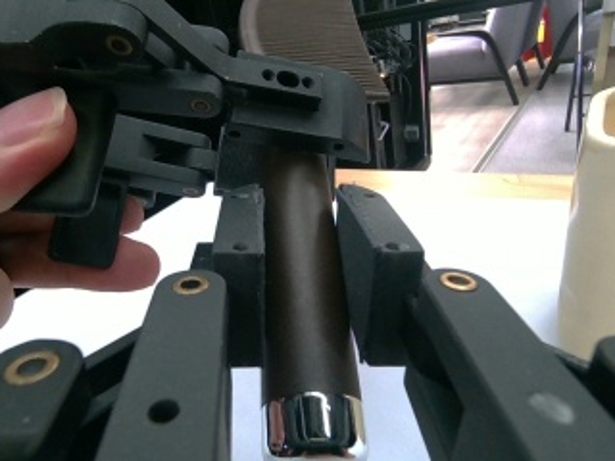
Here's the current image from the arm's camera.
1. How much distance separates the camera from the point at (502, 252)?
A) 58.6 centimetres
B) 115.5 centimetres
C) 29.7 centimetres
C
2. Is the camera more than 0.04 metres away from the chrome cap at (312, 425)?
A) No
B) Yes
B
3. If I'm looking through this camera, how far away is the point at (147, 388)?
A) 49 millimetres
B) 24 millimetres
A
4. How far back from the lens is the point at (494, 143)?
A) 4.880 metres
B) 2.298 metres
B
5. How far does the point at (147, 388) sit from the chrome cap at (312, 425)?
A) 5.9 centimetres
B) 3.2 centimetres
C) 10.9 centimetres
B
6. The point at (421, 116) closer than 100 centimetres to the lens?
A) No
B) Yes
A
